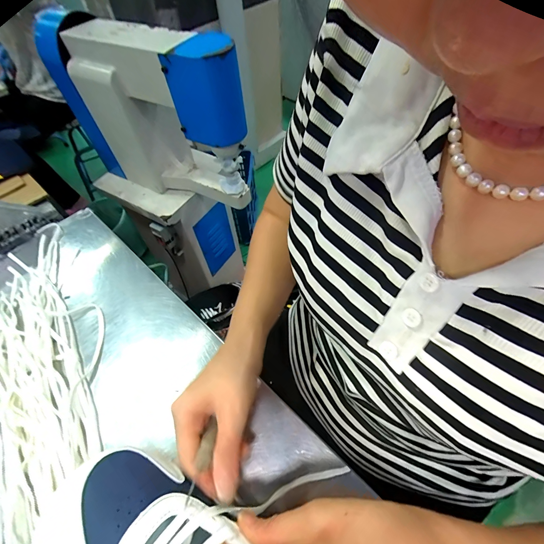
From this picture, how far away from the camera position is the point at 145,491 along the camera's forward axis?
195 mm

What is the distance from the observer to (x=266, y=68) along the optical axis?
5.299 ft

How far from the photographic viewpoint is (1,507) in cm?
27.1

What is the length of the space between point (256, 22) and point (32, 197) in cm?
148.5

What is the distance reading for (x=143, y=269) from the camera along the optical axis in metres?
0.453

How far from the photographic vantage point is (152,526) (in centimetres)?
18.0

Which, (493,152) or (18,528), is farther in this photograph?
(18,528)

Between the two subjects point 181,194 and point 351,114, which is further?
point 181,194

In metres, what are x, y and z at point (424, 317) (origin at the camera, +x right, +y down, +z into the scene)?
(0.091, 0.027, 0.171)

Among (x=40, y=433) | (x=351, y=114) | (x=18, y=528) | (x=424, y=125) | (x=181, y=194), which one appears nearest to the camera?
(x=424, y=125)

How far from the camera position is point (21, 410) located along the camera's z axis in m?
0.321

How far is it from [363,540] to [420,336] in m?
0.117

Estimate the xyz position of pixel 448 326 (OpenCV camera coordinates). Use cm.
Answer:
(10.1, 3.2, 16.4)

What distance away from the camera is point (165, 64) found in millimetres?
456

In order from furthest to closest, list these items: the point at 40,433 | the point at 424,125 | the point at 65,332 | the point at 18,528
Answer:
the point at 65,332 > the point at 40,433 > the point at 18,528 > the point at 424,125

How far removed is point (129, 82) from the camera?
575 millimetres

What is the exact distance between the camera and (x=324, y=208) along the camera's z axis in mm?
219

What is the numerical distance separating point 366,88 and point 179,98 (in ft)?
1.460

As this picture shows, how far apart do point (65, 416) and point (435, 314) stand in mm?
391

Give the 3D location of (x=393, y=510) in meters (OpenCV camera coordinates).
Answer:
(0.072, 0.142, 0.169)

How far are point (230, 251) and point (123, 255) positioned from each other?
0.534m

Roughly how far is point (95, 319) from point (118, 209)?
1.109m

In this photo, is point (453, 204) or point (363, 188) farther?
point (363, 188)
